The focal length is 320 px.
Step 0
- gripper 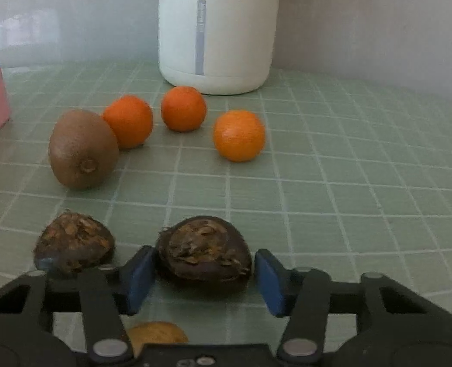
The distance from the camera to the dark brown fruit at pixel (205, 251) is 6 inches.
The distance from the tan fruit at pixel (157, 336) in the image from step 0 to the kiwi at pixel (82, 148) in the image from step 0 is 5 inches.
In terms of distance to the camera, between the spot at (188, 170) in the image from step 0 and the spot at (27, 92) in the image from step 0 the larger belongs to the spot at (27, 92) in the image from step 0.
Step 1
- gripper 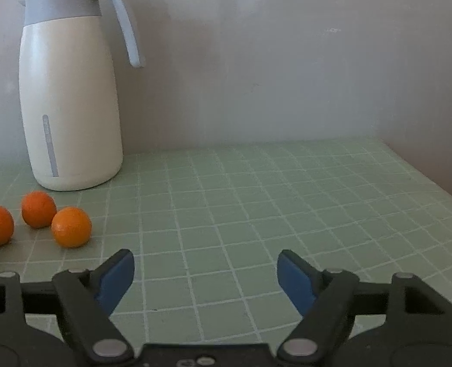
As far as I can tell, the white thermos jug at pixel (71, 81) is 13 inches from the camera.
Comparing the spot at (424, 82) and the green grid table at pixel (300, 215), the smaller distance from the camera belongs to the green grid table at pixel (300, 215).
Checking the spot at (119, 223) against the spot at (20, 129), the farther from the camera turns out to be the spot at (20, 129).
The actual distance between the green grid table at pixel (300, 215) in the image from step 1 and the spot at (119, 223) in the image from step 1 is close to 8 inches.
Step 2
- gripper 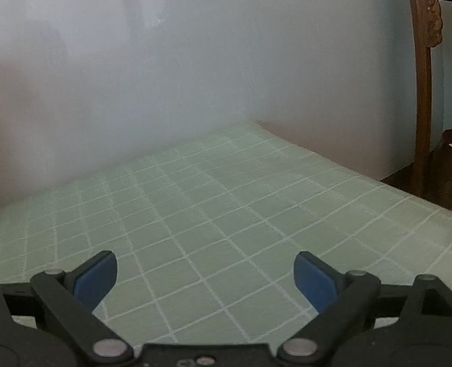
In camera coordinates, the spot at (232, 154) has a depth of 17 inches.
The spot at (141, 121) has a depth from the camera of 19 inches.
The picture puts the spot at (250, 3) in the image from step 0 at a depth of 11 inches.
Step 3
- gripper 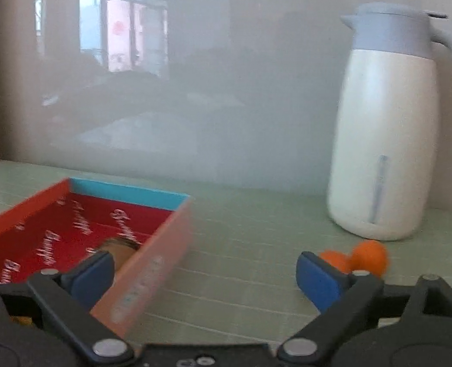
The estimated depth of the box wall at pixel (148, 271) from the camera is 10 inches.
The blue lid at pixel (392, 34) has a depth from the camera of 11 inches.
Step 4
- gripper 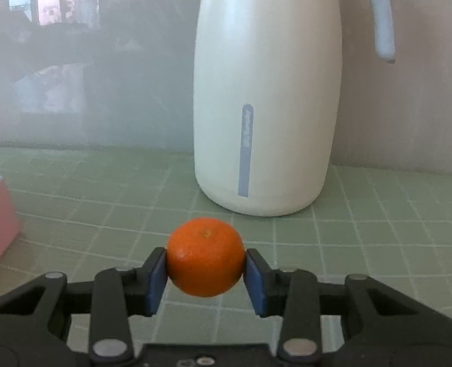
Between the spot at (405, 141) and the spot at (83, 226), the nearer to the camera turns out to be the spot at (83, 226).
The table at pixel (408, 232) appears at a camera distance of 11 inches.
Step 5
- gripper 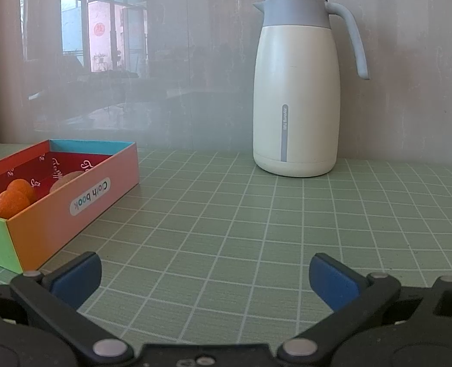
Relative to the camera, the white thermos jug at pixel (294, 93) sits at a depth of 16 inches.
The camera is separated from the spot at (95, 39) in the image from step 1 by 13 inches.
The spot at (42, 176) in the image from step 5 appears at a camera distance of 18 inches.
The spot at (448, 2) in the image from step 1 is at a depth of 20 inches.
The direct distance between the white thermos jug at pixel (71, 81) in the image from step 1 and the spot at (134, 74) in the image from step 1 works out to 6 inches.
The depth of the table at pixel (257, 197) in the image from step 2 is 13 inches.
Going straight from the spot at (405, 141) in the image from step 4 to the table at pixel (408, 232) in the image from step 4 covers 6 inches.
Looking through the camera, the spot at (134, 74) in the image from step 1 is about 18 inches away.
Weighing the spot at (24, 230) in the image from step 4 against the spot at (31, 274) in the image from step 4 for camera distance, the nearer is the spot at (31, 274) in the image from step 4.
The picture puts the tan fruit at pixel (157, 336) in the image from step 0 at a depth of 4 inches.
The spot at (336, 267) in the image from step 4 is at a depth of 9 inches.
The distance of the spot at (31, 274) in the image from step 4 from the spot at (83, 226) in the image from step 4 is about 3 inches.
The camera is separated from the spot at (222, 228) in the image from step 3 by 15 inches.
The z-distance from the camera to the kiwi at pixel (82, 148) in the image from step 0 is 7 inches.
